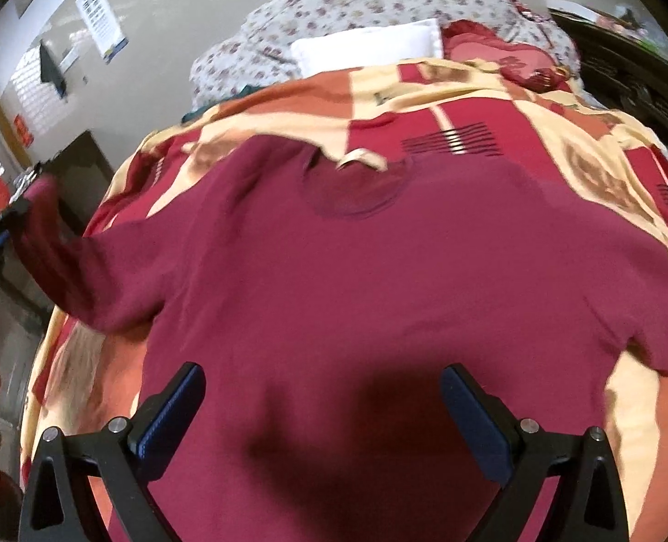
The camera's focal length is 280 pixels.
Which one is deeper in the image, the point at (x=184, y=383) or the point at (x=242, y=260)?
point at (x=242, y=260)

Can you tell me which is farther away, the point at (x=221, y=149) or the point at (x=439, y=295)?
point at (x=221, y=149)

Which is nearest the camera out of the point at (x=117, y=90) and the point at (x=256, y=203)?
point at (x=256, y=203)

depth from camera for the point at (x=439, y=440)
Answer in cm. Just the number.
12.7

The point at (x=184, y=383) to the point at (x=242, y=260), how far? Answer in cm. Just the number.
13.0

